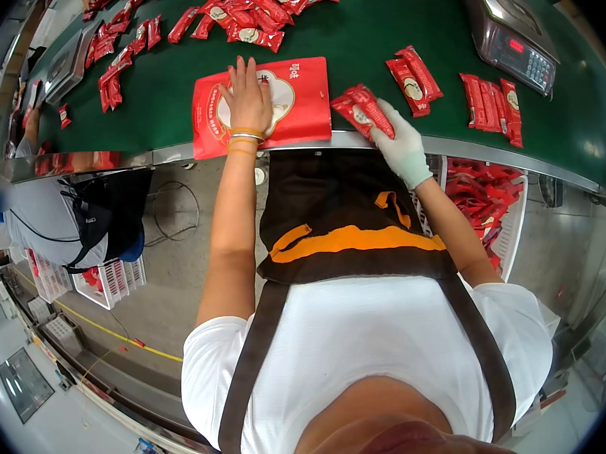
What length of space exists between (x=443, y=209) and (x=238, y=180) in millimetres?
344

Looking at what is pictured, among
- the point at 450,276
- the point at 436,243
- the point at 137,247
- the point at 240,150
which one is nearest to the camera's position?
the point at 450,276

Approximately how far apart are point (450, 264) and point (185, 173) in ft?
4.08

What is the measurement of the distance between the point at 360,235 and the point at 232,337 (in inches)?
7.43

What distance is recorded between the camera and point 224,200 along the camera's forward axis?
36.9cm

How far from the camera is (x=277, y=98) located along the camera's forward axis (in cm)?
38.8

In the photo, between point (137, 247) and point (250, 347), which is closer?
point (250, 347)

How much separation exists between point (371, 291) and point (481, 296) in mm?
137

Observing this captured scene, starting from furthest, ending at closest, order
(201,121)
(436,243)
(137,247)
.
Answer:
1. (137,247)
2. (201,121)
3. (436,243)

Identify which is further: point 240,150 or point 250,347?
point 240,150

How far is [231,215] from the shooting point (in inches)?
14.45

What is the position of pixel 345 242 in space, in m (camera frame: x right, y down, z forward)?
(0.049, 0.018, 0.261)

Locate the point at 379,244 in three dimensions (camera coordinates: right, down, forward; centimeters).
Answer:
(8.4, 1.9, 24.6)

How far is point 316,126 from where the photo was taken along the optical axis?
391mm

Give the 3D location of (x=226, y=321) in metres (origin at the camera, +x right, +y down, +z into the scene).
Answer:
(-0.095, 0.119, 0.263)

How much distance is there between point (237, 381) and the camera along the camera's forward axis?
0.18 meters

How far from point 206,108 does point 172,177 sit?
0.89m

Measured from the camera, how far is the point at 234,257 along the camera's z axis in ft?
1.16

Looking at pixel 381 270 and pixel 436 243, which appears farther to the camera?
pixel 436 243

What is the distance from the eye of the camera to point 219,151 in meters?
0.45

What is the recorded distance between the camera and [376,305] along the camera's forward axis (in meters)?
0.20

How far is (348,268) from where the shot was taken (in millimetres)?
229

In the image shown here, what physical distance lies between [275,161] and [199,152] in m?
0.21
